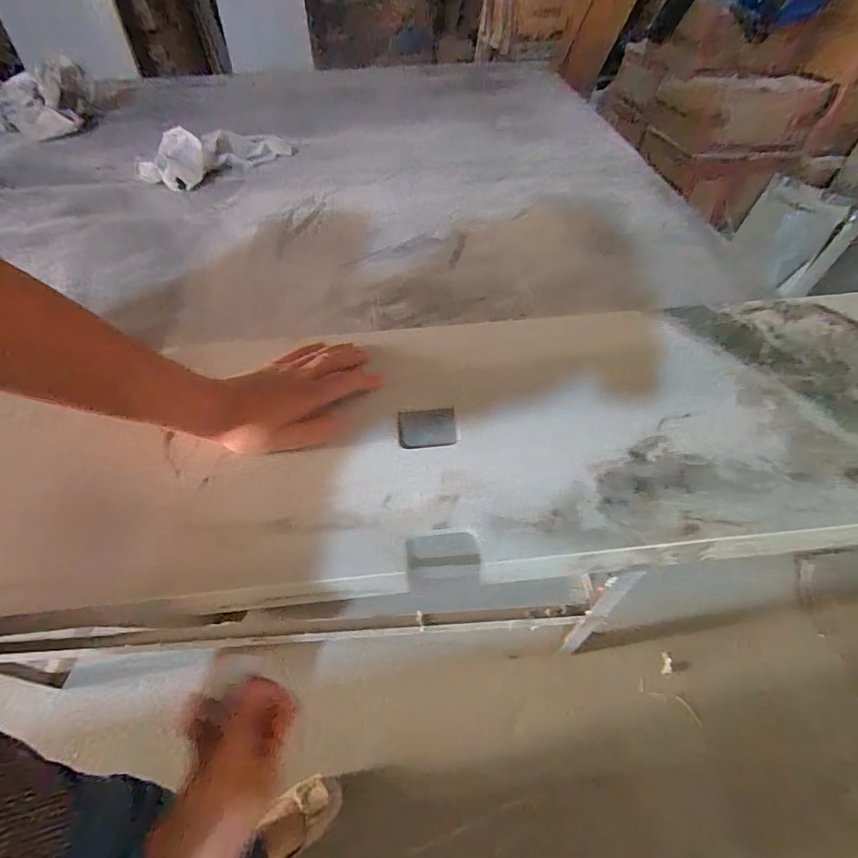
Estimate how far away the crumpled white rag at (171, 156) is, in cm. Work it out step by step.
Edge pixels: (191, 132), (148, 183)
Real size: about 11.7 cm
Size in pixels = sqrt((191 - 148)^2 + (183 - 132)^2) = 67 px
Focal length: about 440 px
Depth = focal length * real size / size in pixels = 440 * 11.7 / 67 = 76.8 cm
